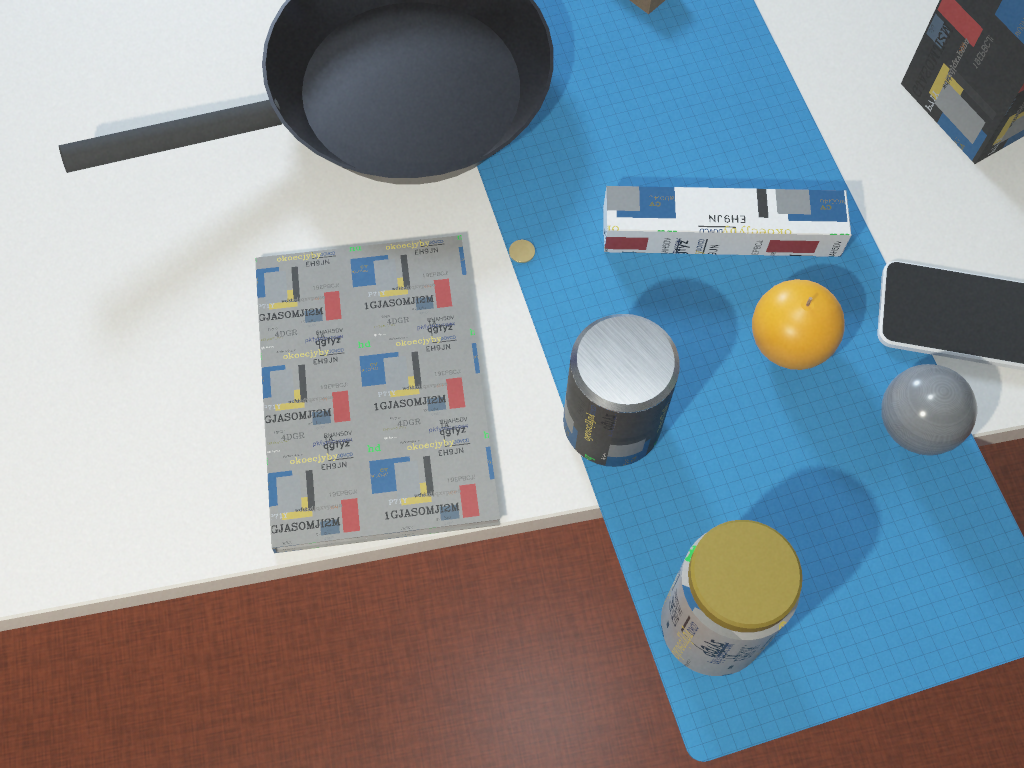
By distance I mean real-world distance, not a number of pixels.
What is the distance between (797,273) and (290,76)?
0.451 m

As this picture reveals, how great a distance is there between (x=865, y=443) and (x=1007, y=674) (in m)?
0.697

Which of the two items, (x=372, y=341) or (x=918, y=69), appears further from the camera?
(x=918, y=69)

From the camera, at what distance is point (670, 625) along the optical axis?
83.4 centimetres

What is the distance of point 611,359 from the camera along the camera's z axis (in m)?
0.840

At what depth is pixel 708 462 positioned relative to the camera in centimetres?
92.8

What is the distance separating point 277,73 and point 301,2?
0.073 meters

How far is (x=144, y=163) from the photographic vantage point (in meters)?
1.034

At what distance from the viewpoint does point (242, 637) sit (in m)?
1.484

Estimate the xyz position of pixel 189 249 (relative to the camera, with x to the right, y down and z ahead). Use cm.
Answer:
(-25.9, -10.8, 100.1)

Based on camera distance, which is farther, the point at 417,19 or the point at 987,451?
the point at 987,451

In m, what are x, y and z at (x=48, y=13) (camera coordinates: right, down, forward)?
(-0.409, -0.327, 1.099)

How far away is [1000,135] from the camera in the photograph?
3.340 ft

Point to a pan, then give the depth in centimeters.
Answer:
[378,88], 106.2 centimeters

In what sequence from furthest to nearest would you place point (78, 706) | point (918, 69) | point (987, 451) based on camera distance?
point (987, 451), point (78, 706), point (918, 69)

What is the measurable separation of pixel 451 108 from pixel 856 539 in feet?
1.584

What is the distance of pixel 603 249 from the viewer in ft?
3.292

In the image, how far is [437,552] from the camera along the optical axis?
153.1cm

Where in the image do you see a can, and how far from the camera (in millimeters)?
(619, 389), 831 millimeters
